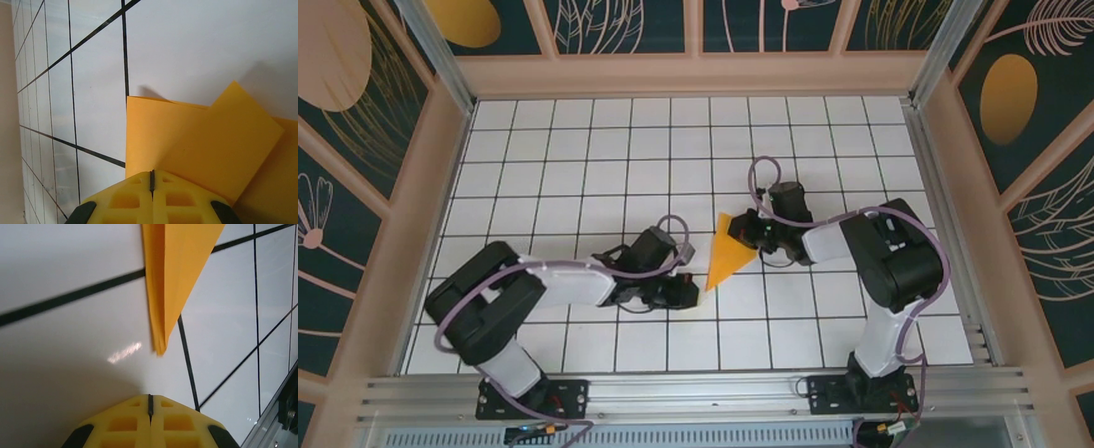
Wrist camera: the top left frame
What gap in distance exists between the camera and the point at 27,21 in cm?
37.4

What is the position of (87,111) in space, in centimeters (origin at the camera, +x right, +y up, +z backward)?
(-5.5, 0.2, -16.5)

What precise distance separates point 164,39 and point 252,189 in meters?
0.073

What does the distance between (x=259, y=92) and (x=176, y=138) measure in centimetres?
3.6

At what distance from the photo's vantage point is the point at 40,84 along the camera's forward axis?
312 millimetres

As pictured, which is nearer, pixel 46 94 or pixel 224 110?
pixel 224 110

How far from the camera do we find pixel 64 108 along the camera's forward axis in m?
0.217

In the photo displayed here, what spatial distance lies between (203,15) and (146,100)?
0.045 meters

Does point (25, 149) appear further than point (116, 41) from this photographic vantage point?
Yes

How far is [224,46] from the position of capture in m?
0.068

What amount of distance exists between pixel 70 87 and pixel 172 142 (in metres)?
0.153

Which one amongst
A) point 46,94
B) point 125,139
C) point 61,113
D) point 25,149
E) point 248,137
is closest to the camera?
point 248,137

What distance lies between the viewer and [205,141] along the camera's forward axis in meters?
0.071

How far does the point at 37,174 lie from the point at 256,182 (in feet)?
1.445

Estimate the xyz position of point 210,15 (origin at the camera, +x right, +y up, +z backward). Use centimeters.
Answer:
(2.4, 3.9, -7.1)

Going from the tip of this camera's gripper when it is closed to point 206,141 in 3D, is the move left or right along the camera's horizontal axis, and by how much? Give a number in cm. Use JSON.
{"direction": "right", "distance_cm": 2.0}

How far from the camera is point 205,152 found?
7.1cm

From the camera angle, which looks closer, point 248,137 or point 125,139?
point 248,137

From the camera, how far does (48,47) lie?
0.847 feet

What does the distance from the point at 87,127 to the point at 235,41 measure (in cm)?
13.9

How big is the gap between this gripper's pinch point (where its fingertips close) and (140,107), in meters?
0.038

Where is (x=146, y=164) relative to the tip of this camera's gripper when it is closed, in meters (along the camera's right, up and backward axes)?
(-0.003, 0.008, -0.004)

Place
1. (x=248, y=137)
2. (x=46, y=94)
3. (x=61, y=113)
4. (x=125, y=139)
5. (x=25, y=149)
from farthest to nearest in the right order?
1. (x=25, y=149)
2. (x=46, y=94)
3. (x=61, y=113)
4. (x=125, y=139)
5. (x=248, y=137)

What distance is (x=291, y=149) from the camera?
54 mm

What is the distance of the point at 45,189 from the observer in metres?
0.334

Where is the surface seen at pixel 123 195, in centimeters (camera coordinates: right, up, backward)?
(-1.0, -3.1, -7.0)

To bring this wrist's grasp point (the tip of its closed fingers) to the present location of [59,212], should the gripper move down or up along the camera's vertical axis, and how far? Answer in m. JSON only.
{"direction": "down", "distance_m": 0.107}
